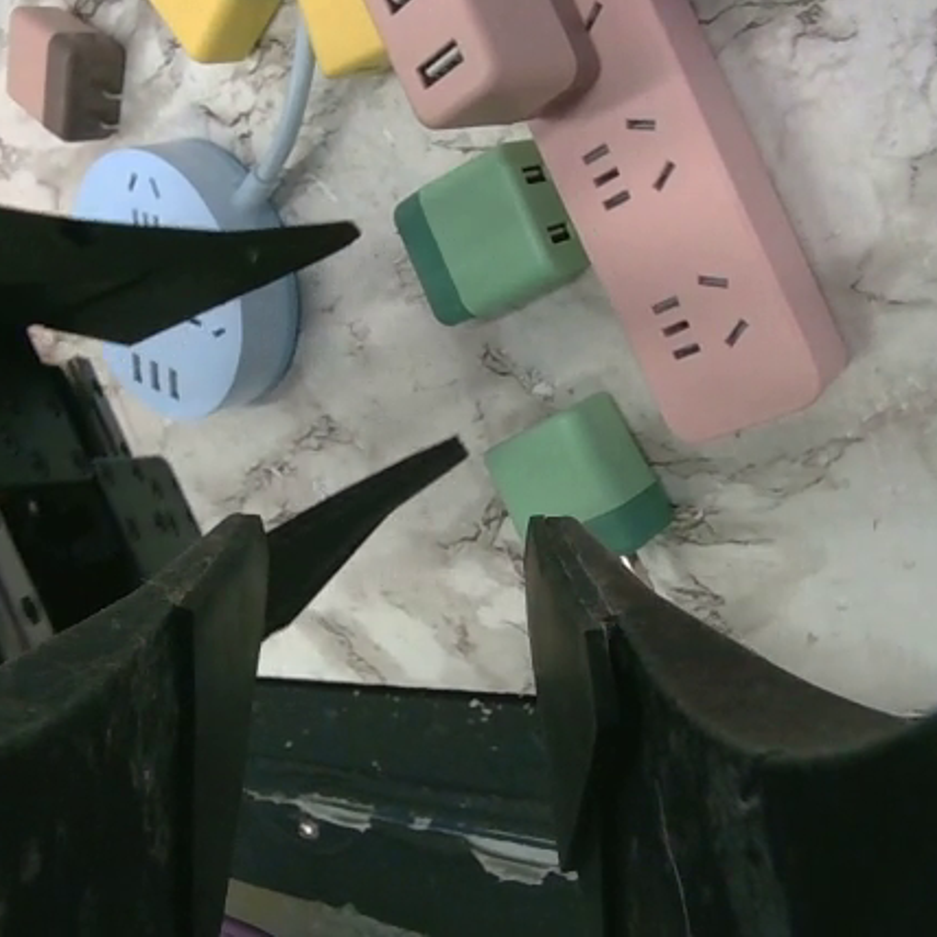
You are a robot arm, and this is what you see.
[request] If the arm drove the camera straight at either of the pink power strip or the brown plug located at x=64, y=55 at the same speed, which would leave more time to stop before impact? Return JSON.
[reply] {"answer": "the brown plug"}
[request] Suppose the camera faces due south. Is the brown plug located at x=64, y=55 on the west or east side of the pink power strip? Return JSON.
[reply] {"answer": "east"}
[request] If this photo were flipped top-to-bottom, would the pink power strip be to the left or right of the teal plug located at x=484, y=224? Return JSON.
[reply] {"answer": "right"}
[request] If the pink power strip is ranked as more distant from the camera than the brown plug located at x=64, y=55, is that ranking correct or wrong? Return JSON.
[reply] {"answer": "wrong"}
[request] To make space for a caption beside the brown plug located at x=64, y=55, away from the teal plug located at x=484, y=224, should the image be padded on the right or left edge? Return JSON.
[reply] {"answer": "left"}
